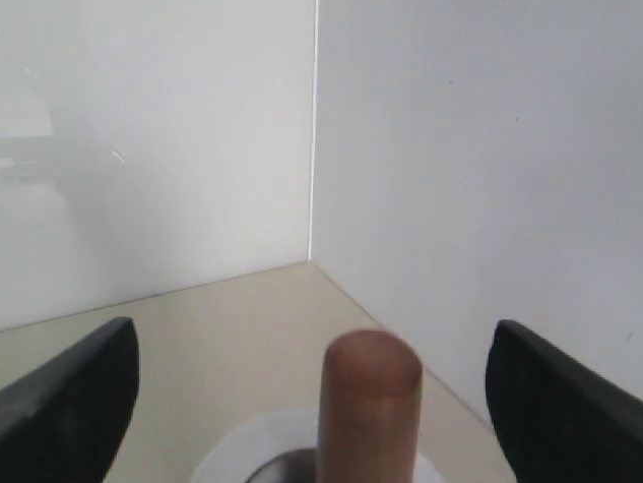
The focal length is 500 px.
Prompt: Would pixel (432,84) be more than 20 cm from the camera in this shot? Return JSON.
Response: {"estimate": true}

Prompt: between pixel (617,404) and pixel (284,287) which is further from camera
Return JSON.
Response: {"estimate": "pixel (284,287)"}

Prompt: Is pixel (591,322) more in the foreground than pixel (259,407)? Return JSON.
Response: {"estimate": true}

